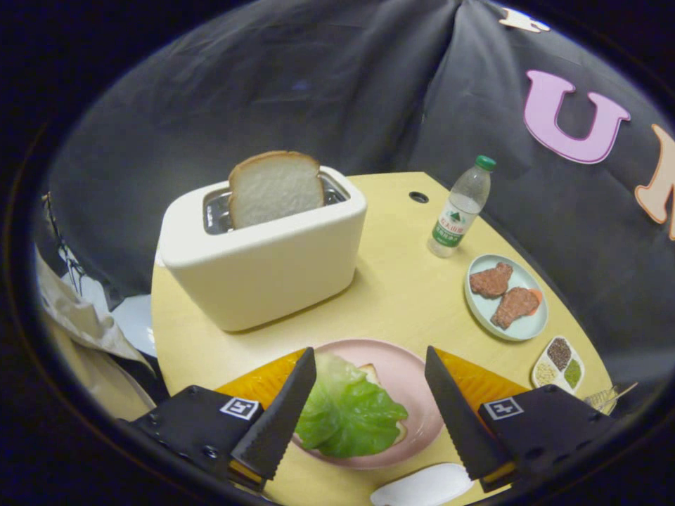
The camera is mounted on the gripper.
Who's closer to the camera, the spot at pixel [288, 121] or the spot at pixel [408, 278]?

the spot at pixel [408, 278]

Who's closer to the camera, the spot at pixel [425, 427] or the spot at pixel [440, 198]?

the spot at pixel [425, 427]

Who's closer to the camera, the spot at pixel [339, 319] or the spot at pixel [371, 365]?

the spot at pixel [371, 365]

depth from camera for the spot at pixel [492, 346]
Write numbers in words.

twenty-eight centimetres

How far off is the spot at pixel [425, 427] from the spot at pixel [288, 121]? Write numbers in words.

eighty-two centimetres

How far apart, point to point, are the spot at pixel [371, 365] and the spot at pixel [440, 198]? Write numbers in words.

fifty-four centimetres

